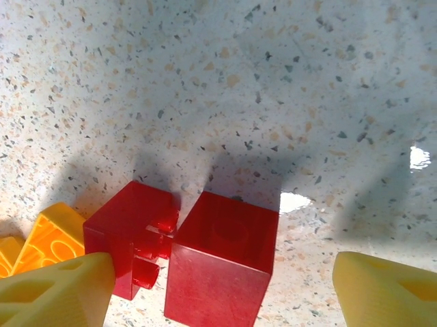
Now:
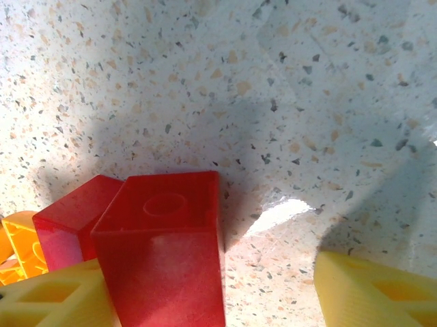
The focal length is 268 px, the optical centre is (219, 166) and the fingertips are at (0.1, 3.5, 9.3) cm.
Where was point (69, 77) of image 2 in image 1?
[67, 59]
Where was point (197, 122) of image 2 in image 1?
[189, 110]
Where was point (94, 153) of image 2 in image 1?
[85, 134]
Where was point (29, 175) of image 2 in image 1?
[12, 154]
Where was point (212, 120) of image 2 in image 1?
[203, 108]
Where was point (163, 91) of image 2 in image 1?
[159, 79]
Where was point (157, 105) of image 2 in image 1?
[152, 92]
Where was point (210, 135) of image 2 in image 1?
[200, 122]
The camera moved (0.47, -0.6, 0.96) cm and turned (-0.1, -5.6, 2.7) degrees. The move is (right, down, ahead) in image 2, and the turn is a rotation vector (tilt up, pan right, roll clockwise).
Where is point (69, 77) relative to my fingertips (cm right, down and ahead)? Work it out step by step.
Match in image 1: (67, 59)
Lens distortion: small
Corrected for the turn = (67, 59) rotated by (0.1, 5.6, -2.7) degrees = (95, 70)
Disparity in x = 95 - 69 = 26 px
Pixels from centre = 95 - 219 = -124 px
Depth = (focal length · move right - pixels from centre · move ahead) / disparity = (268 · 0.47 - (-124) · 0.96) / 26 = (125.96 - (-119.04)) / 26 = 245 / 26 = 9.4 cm
Right of the camera = (x - centre x) · depth / focal length = (69 - 219) · 9.4 / 268 = -5.3 cm
Down from the camera = (y - centre y) · depth / focal length = (77 - 166) · 9.4 / 268 = -3.1 cm
Offset = (right, down, depth) - fingertips = (-5.3, -3.1, 9.4) - (0.1, 3.5, 9.3) = (-5.4, -6.6, 0.1) cm
Would the fingertips close on that exact spot? no
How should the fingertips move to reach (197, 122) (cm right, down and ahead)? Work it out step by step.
Match in image 1: (189, 110)
Lens distortion: small
Corrected for the turn = (189, 110) rotated by (0.1, 5.6, -2.7) degrees = (213, 111)
Disparity in x = 213 - 197 = 16 px
Pixels from centre = 213 - 219 = -6 px
Depth = (focal length · move right - pixels from centre · move ahead) / disparity = (268 · 0.47 - (-6) · 0.96) / 16 = (125.96 - (-5.76)) / 16 = 131.72 / 16 = 8.2 cm
Right of the camera = (x - centre x) · depth / focal length = (197 - 219) · 8.2 / 268 = -0.7 cm
Down from the camera = (y - centre y) · depth / focal length = (122 - 166) · 8.2 / 268 = -1.3 cm
Offset = (right, down, depth) - fingertips = (-0.7, -1.3, 8.2) - (0.1, 3.5, 9.3) = (-0.8, -4.8, -1.1) cm
Would the fingertips close on that exact spot? no
